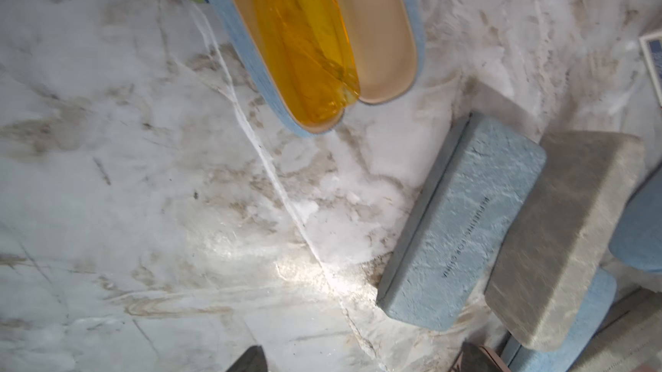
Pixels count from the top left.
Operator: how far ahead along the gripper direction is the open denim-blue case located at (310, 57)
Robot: around 12 cm
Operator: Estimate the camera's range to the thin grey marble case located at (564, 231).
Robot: around 19 cm
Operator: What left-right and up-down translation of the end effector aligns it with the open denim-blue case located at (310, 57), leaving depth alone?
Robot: left: 3 cm, then up: 10 cm
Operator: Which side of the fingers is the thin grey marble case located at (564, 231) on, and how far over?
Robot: right: 15 cm
